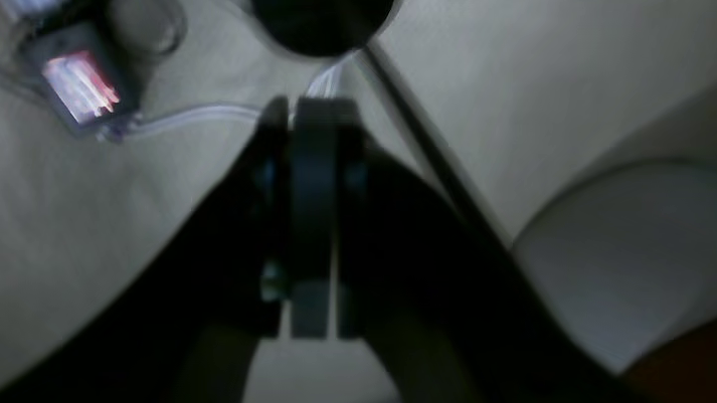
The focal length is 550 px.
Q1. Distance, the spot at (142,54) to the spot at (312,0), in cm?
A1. around 22.5 cm

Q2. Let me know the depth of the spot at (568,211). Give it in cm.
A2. around 106.1 cm

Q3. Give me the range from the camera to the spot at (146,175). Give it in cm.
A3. around 79.6 cm

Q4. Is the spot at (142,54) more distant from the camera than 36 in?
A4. no

